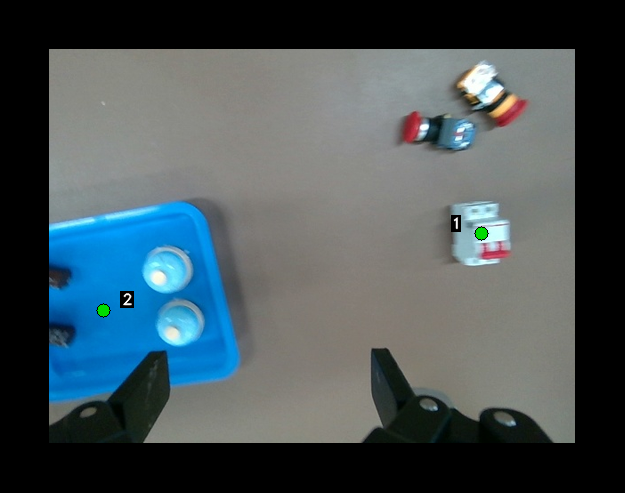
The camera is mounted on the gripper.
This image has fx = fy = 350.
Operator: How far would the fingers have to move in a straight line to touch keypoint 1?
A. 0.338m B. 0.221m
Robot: A
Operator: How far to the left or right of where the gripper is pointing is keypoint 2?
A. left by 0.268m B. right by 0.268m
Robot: A
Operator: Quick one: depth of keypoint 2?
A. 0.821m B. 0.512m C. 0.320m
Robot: B
